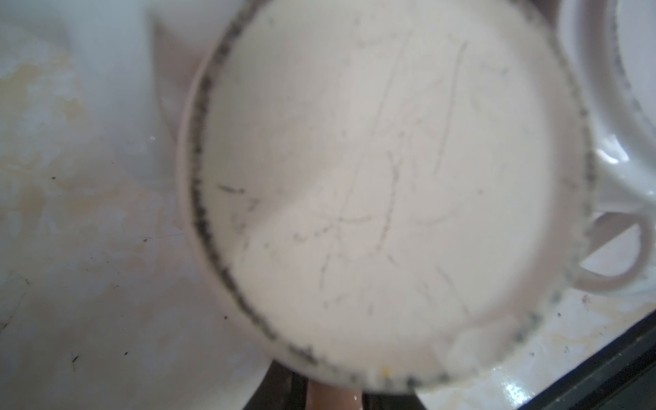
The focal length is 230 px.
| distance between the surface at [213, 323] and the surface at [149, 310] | 35mm |
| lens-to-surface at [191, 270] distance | 127mm |
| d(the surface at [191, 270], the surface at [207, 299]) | 18mm |
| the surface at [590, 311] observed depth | 142mm |
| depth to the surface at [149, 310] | 125mm |
